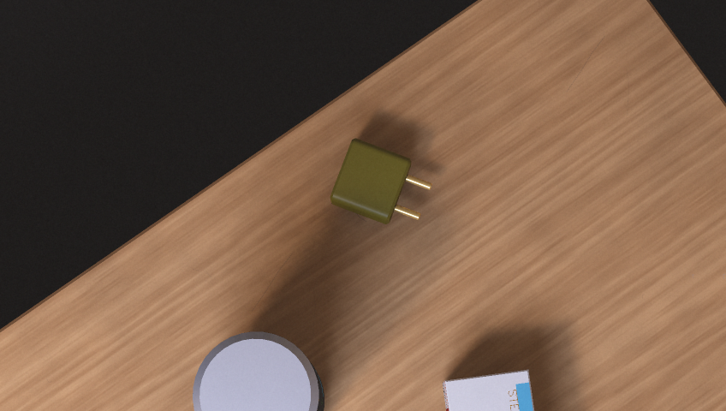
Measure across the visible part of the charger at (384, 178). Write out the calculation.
Real size ≈ 4.0 cm
Edge pixels: (370, 217), (395, 152)
Size in pixels = √((395 - 370)² + (217 - 152)²) = 70 px
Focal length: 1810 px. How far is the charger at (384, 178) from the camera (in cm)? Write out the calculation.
Depth = focal length · real size / size in pixels = 1810 · 4.0 / 70 = 103.4 cm
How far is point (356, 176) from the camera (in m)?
1.05
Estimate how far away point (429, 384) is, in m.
1.06
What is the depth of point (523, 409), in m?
1.02
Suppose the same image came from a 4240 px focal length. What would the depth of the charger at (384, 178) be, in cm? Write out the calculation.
Depth = focal length · real size / size in pixels = 4240 · 4.0 / 70 = 242.3 cm
